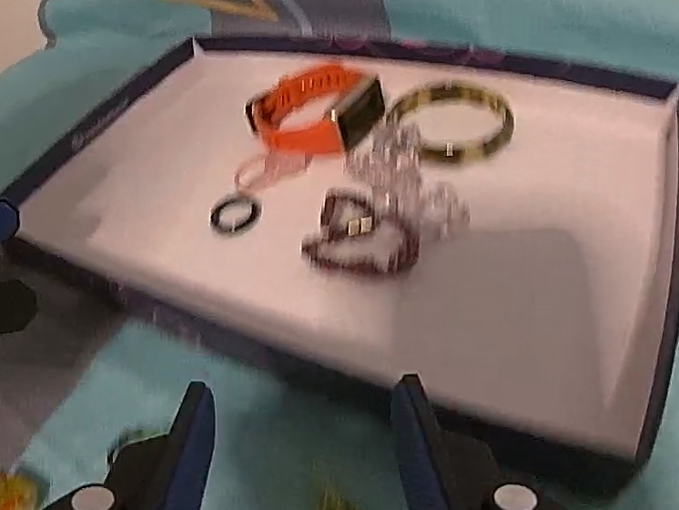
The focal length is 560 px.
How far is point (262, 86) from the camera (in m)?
0.332
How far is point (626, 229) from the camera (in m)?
0.194
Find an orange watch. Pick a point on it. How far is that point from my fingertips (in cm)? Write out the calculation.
Where the fingertips would meet: pixel (304, 411), depth ~ 12.9 cm
Orange watch: pixel (359, 107), depth ~ 25.9 cm
Forward = object depth - fingertip depth = 25.9 - 12.9 = 13.0 cm
Right of the fingertips ~ 2.7 cm
Down from the fingertips ~ -10.9 cm
Distance = sqrt(forward**2 + right**2 + down**2) = sqrt(13.0**2 + 2.7**2 + (-10.9)**2) = 17.2 cm
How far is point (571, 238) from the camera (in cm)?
19.8
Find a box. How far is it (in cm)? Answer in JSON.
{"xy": [536, 325], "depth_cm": 17.7}
